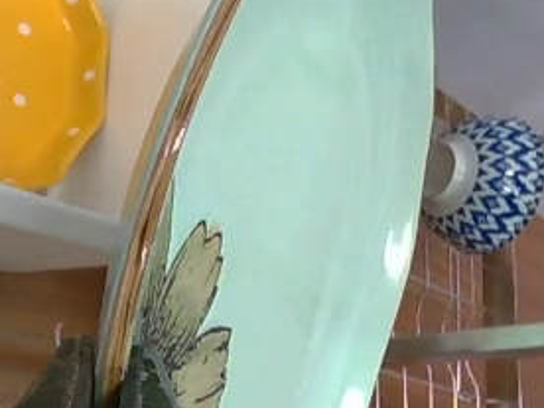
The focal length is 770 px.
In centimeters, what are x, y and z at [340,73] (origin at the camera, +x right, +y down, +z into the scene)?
(1.7, -3.4, 20.7)

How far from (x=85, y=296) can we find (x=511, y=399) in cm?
41.8

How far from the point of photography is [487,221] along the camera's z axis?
623mm

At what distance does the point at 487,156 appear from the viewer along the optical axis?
62.2 cm

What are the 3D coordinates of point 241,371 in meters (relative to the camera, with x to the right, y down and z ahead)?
(-0.008, 0.044, 0.204)

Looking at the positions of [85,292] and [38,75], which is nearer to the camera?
[38,75]

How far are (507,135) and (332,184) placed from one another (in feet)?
1.436

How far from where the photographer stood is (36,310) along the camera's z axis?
41.0 cm

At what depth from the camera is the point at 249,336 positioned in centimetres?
20.2

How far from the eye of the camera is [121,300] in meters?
0.115

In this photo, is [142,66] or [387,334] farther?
[142,66]

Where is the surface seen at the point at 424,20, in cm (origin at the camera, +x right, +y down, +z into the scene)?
(4.1, -5.1, 22.3)

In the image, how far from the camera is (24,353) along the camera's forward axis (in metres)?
0.399

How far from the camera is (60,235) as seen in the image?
0.772 feet

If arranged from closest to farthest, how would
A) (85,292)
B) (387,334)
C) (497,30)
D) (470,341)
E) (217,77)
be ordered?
(217,77) < (387,334) < (470,341) < (85,292) < (497,30)

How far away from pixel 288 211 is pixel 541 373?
781 mm

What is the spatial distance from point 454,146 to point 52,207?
456 millimetres

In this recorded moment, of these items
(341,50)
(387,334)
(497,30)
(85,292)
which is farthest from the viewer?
(497,30)

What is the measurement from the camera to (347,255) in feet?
0.809

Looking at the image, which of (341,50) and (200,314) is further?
(341,50)

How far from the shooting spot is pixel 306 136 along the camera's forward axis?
8.01 inches

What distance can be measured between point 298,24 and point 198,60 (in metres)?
0.065

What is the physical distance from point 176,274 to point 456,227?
51.1 cm
